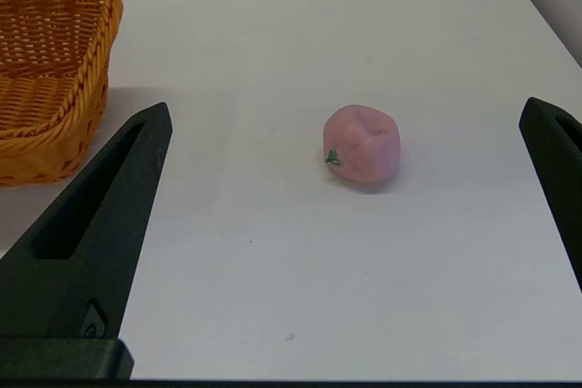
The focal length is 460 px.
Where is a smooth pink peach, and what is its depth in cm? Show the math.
Location: (361, 144)
Opposite edges: (362, 105), (362, 185)
Apparent span = 185 - 105 = 80 px
Physical span ~ 6.5 cm
Distance = focal length * physical span / apparent span = 460 * 6.5 / 80 = 37.4 cm
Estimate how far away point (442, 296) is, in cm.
30.6
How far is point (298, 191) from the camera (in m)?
0.373
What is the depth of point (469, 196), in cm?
36.5
